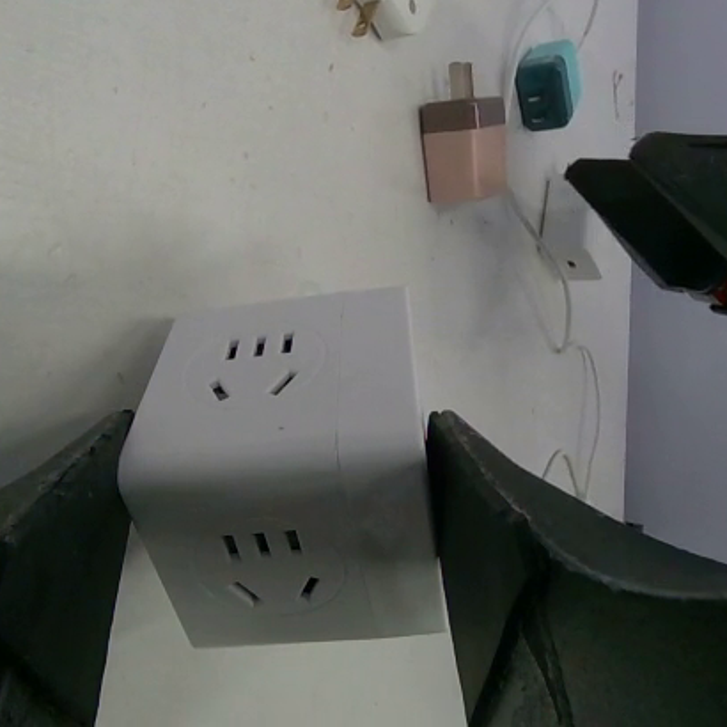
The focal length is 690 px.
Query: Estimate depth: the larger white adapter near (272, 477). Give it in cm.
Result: Roughly 12.5 centimetres.
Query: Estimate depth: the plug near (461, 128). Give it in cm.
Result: Roughly 29.6 centimetres.
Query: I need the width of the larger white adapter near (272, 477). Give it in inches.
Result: My estimate is 2.2 inches.
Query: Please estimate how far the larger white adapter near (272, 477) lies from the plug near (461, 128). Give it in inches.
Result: It comes to 8.4 inches.
